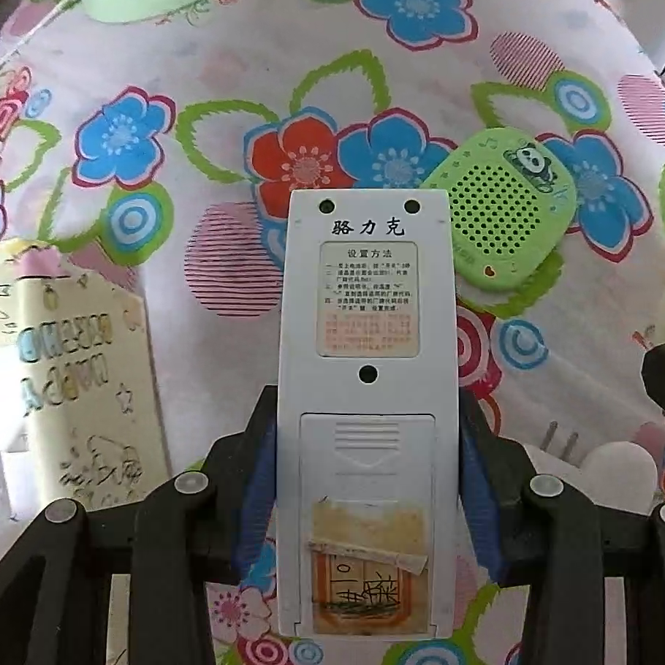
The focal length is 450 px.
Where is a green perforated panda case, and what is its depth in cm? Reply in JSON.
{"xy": [511, 196], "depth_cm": 22.6}
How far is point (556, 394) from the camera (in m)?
0.205
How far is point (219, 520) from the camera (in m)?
0.070
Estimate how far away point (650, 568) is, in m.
0.055
